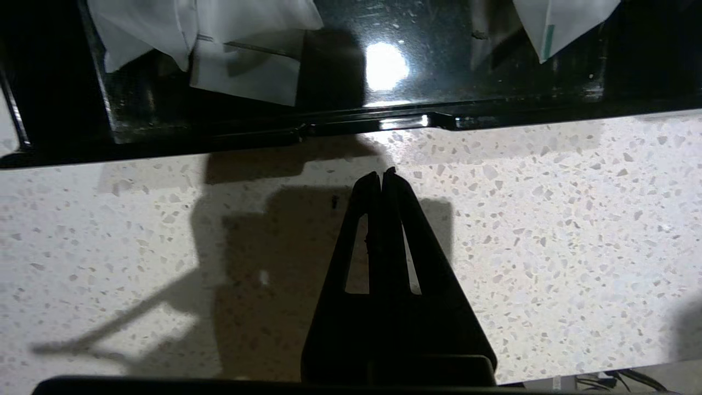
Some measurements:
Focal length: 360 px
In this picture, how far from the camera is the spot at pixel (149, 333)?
Approx. 16.7 cm
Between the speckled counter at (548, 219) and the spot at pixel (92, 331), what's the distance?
Approx. 22.1 cm
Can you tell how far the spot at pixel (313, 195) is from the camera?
Approx. 15.6 cm
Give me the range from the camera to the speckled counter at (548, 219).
Approx. 16.3 cm
